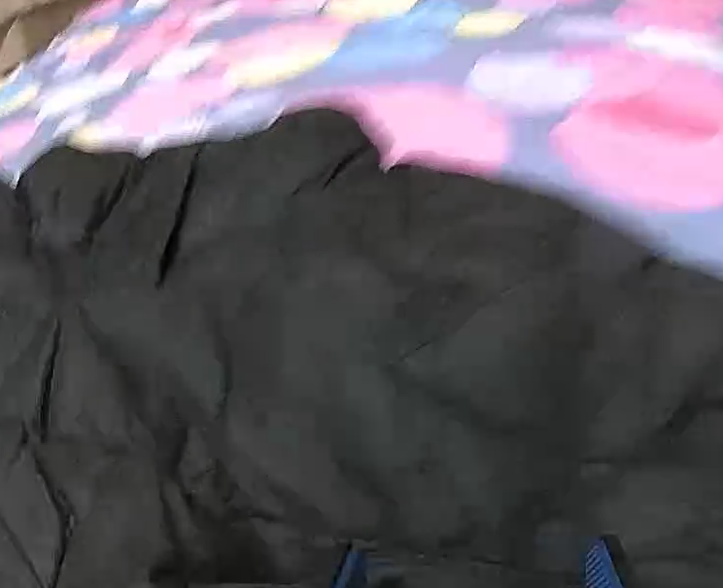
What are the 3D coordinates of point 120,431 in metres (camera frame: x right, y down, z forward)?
(-0.079, 0.040, 0.179)

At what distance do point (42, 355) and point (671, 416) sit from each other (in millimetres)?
221

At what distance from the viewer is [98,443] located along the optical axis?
0.18 metres

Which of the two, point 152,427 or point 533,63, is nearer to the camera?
point 152,427

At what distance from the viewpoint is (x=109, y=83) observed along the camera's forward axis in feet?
1.92

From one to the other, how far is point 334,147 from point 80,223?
0.12 meters

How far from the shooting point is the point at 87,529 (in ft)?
0.50

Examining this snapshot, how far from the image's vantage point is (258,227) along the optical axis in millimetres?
238

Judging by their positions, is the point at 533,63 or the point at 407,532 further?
the point at 533,63

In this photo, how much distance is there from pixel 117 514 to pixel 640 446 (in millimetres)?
150

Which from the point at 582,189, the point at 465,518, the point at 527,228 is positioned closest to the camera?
the point at 465,518

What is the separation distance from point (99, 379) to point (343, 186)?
0.403 feet

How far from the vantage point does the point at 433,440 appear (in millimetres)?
156

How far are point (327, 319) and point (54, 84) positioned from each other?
675mm

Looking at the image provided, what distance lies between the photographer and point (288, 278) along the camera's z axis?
21.5 centimetres

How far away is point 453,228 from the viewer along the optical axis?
0.22 m

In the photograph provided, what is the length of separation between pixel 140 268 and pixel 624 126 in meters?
0.27

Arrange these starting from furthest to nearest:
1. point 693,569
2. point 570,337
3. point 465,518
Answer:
point 570,337
point 465,518
point 693,569

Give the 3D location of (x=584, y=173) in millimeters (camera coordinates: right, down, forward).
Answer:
(108, -63, 280)

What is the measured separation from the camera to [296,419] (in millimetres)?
171

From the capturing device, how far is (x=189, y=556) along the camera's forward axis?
0.14m

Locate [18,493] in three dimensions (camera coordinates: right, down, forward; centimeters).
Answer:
(-11.7, 5.8, 16.7)

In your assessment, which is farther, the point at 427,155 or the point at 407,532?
the point at 427,155
